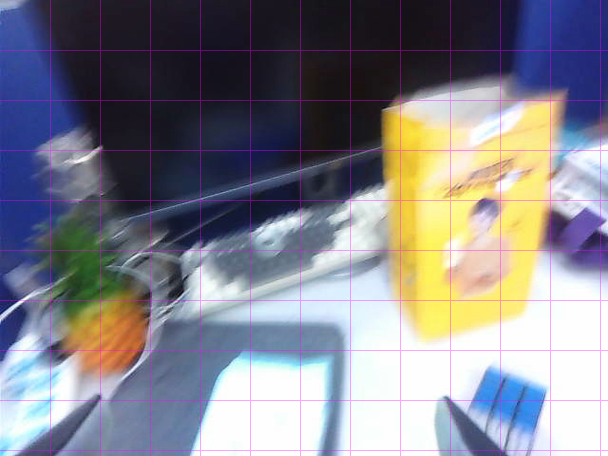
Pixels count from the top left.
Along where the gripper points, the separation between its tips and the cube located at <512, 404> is 21.6cm.
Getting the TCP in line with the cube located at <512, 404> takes 19.7cm to the right and 26.5cm down.
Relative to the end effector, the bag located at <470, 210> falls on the right.
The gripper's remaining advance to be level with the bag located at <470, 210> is 35.6cm.
